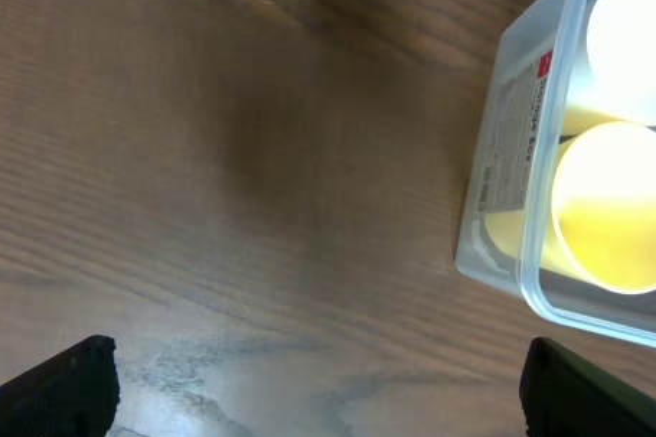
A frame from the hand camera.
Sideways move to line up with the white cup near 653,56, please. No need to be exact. About 0.16 m to the right.
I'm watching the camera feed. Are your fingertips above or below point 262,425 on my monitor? The fingertips appear above point 262,425 in the picture.
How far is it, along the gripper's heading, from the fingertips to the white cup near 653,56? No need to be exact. The white cup near 653,56 is 0.16 m ahead.
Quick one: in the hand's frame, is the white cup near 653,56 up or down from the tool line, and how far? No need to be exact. Nudge it 0.03 m up.
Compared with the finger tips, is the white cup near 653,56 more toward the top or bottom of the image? The white cup near 653,56 is nearer the top of the image than the finger tips.
